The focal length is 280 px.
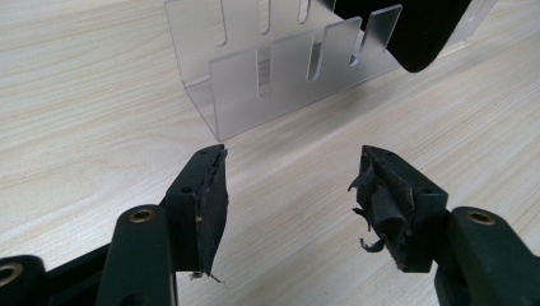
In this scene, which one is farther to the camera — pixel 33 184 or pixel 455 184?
pixel 455 184

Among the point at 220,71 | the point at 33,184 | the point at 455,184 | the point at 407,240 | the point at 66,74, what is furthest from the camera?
the point at 66,74

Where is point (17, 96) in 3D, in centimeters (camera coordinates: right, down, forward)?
(-19.4, -4.4, 21.0)

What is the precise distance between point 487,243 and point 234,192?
137 mm

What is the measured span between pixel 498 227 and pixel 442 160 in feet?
0.53

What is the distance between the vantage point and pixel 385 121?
8.75 inches

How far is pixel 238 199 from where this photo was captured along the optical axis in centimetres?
17.4

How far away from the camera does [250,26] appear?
0.21 m

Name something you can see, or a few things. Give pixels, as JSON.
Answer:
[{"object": "clear slotted acrylic rack", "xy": [279, 77]}]

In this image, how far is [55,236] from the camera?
0.15 m

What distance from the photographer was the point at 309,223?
16.9 cm

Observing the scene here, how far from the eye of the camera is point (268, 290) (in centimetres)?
14.6

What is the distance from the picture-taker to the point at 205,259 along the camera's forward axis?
78 millimetres

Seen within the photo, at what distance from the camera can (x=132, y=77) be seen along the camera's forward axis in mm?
230

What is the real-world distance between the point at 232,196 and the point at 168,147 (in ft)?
0.20

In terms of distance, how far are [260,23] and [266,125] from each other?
0.09m

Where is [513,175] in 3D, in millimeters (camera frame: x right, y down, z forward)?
(179, 16, 201)

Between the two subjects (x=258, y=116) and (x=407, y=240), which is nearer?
(x=407, y=240)
